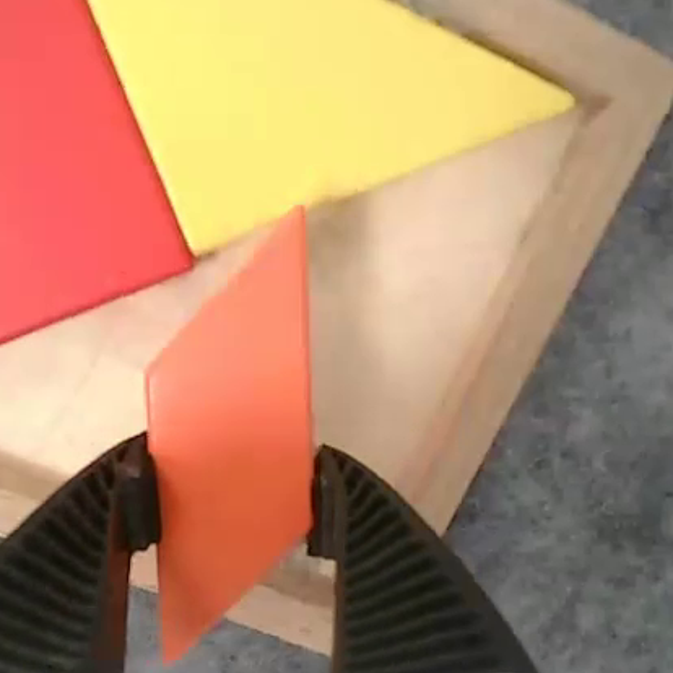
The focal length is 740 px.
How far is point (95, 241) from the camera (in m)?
0.122
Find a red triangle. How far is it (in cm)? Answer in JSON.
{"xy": [2, 186], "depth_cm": 12.0}
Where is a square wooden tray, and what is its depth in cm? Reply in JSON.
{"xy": [579, 202], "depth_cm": 12.7}
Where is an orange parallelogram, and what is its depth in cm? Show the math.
Location: (230, 429)
Opposite edges: (146, 437), (311, 432)
Size in pixels = √((311 - 146)² + (437 - 432)²) = 165 px
Physical size ≈ 2.7 cm
Depth = focal length × physical size / size in pixels = 740 × 2.7 / 165 = 12.1 cm
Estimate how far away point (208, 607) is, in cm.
12.2
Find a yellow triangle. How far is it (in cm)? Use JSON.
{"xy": [286, 72], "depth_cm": 12.0}
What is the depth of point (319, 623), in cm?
14.0
